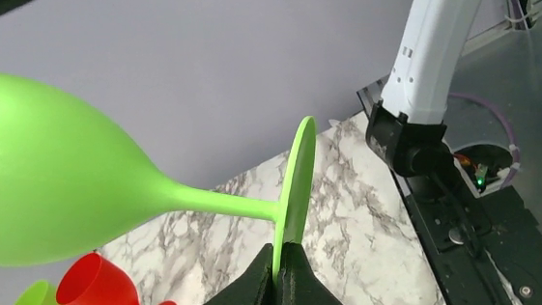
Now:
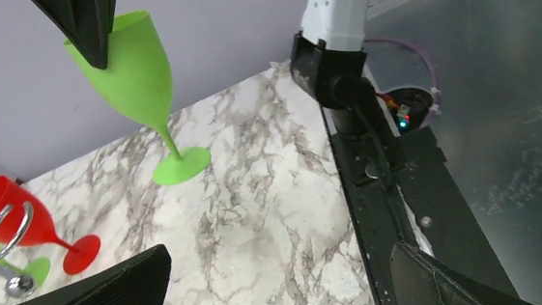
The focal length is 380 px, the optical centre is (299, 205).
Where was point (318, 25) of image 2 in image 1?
[400, 99]
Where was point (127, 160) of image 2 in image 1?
[196, 224]
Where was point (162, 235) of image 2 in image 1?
hidden
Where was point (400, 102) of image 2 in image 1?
[477, 162]
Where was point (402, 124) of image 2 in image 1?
[479, 181]
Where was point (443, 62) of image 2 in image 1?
[517, 116]
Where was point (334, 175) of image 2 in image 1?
[414, 239]
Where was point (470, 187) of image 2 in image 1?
out of view
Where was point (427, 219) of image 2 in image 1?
[527, 289]
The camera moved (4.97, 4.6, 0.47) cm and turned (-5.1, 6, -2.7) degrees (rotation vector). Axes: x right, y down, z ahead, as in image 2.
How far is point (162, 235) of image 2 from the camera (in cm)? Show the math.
Same point in image 1: hidden, so can't triangulate
Depth ~ 57.0 cm
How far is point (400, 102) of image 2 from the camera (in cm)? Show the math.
Same point in image 1: (477, 162)
Lens distortion: small
Without the rotation = (477, 162) rotated by (5.1, -6, 2.7) degrees = (435, 137)
Disparity in x = 435 - 400 = 35 px
Pixels from centre = 435 - 299 = 136 px
Depth = (focal length * move right - pixels from centre * move ahead) / disparity = (380 * 4.97 - 136 * 0.47) / 35 = (1888.6 - 63.92) / 35 = 1824.68 / 35 = 52.1 cm
